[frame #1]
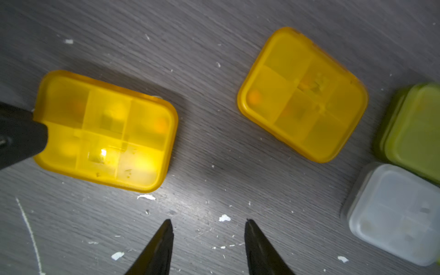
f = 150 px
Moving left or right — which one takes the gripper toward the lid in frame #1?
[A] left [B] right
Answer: A
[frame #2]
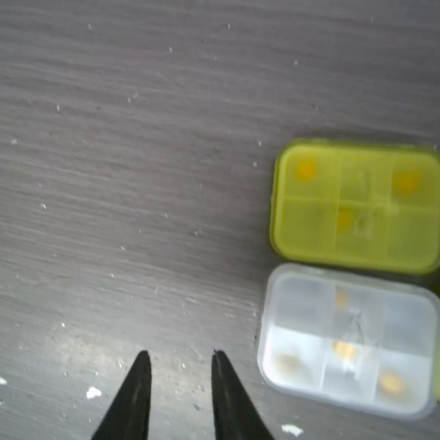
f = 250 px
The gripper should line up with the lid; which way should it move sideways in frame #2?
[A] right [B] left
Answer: A
